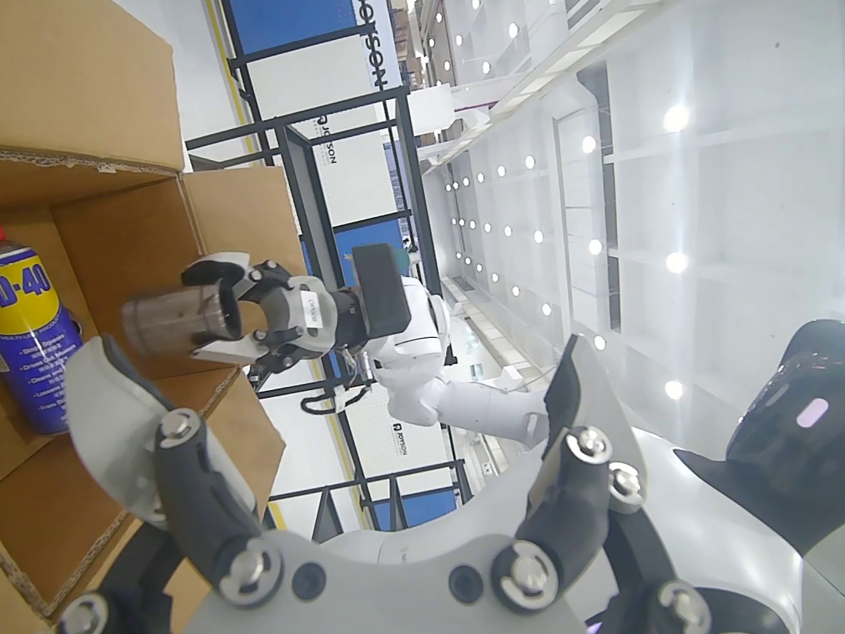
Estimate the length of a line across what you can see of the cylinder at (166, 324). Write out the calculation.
Real span ≈ 8.5 cm
Edge pixels: (126, 334), (237, 307)
Span in pixels = √((237 - 126)² + (334 - 307)²) = 114 px
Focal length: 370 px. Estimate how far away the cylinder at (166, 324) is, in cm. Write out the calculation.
Distance from the camera = focal length · real span / span in pixels = 370 · 8.5 / 114 = 27.6 cm
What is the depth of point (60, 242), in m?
0.384
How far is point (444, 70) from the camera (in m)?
6.586
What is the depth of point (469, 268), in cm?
771.1
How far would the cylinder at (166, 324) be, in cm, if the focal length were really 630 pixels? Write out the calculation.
Distance from the camera = focal length · real span / span in pixels = 630 · 8.5 / 114 = 47.0 cm
